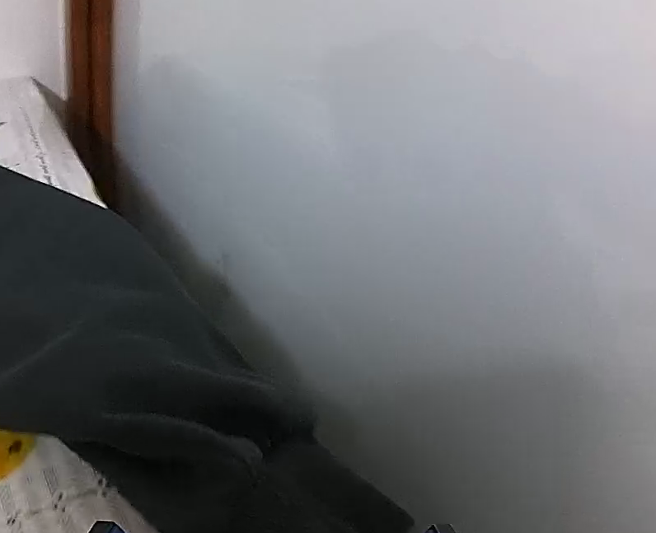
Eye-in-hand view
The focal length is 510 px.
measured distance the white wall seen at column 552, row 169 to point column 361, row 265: 110 millimeters
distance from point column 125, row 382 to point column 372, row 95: 157 millimeters
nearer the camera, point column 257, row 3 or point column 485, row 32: Point column 485, row 32
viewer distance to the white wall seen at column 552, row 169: 154 millimeters
